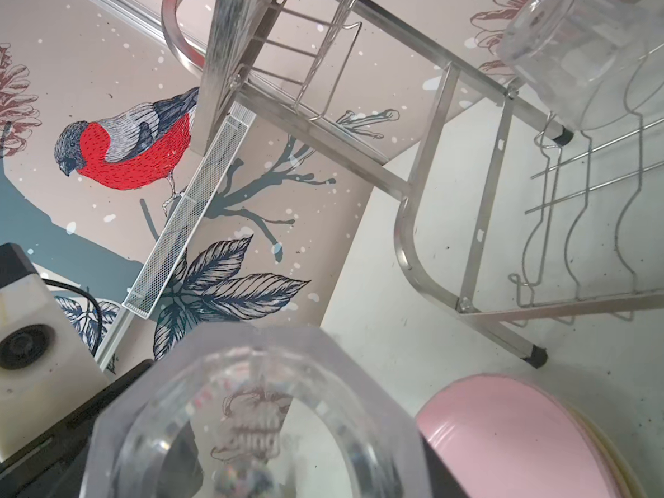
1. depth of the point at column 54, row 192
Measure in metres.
~0.674 metres.
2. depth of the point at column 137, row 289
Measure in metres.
~0.677 metres.
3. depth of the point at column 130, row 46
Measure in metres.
~0.766 metres.
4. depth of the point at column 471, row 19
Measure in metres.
~0.594 metres.
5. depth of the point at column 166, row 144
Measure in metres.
~0.779 metres.
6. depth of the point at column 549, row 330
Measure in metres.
~0.366 metres.
